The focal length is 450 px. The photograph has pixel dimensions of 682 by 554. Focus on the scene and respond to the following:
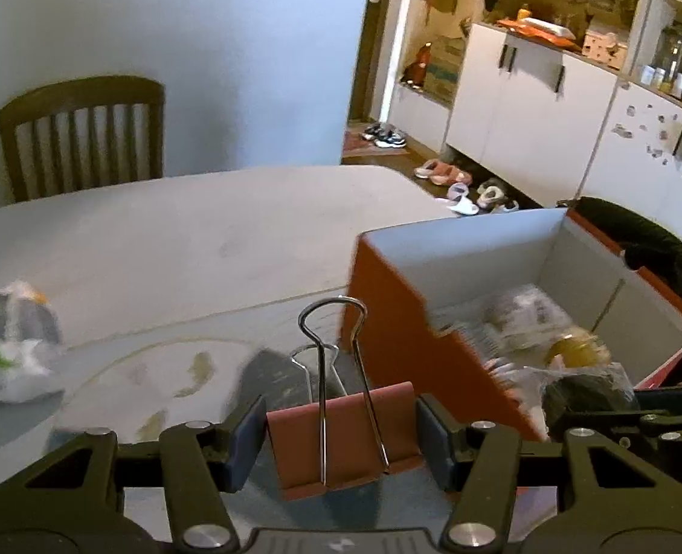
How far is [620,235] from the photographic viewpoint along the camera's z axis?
70.6 centimetres

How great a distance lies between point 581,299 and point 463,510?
476 mm

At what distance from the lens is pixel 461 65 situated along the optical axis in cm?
243.1

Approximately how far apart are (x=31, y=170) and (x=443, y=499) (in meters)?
1.226

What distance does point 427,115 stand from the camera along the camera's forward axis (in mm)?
2832

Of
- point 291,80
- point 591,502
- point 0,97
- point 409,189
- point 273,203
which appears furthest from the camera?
point 291,80

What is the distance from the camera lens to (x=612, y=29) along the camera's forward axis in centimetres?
170.7

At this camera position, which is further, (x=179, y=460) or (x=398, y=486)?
(x=398, y=486)

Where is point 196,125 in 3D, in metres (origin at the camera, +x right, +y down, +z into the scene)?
(-0.412, -0.435, 1.202)

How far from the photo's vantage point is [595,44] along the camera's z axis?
69.77 inches

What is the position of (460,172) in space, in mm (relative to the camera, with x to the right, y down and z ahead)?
(711, -630, 2605)

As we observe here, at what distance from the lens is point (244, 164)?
135.1cm

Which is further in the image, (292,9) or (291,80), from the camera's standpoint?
(291,80)

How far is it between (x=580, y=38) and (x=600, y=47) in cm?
20.3

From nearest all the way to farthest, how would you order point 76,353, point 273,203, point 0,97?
1. point 76,353
2. point 273,203
3. point 0,97

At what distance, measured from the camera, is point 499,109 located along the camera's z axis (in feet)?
7.485

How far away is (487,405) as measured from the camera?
0.246 m

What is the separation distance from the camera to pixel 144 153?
1.125m

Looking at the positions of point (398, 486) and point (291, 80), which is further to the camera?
point (291, 80)

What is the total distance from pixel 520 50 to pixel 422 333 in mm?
2320

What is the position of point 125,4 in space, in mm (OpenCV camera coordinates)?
(-539, -691, 892)

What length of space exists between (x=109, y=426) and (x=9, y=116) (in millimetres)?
987

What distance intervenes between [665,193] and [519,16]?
1.281 metres
